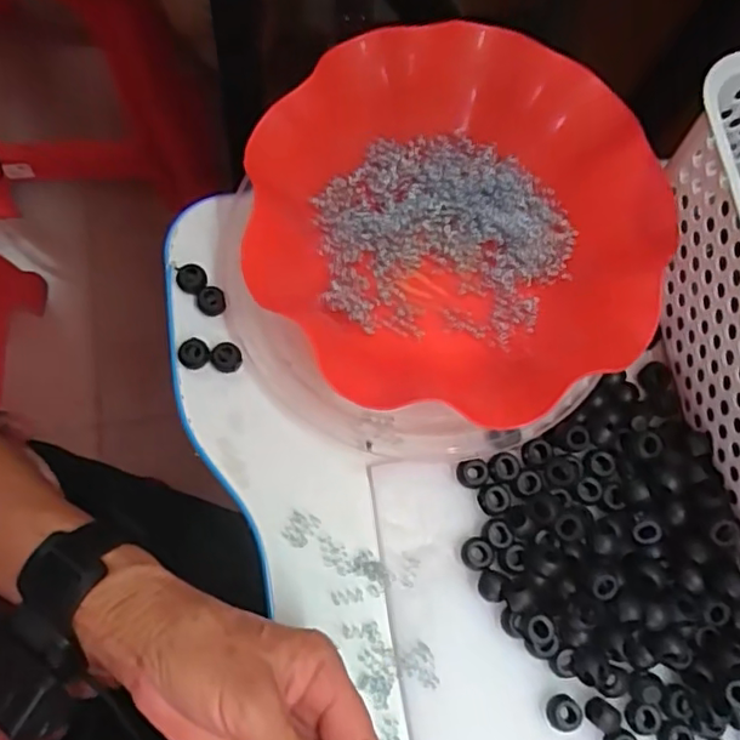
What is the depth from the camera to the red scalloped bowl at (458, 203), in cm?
38.2
